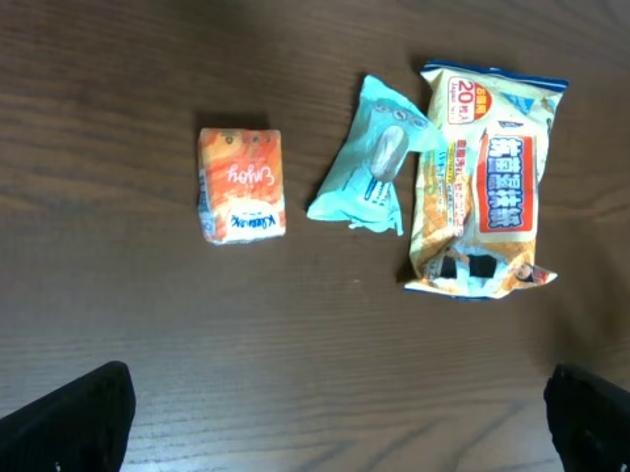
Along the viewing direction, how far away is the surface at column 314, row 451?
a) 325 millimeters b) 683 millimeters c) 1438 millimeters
a)
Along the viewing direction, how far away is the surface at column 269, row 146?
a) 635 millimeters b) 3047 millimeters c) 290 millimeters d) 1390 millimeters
c)
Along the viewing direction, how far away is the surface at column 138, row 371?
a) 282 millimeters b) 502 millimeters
a)
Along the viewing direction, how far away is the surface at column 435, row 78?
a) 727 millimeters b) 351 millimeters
b)
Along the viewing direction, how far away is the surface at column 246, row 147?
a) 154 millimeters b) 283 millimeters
b)
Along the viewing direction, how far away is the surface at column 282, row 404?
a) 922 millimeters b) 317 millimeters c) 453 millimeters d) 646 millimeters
b)
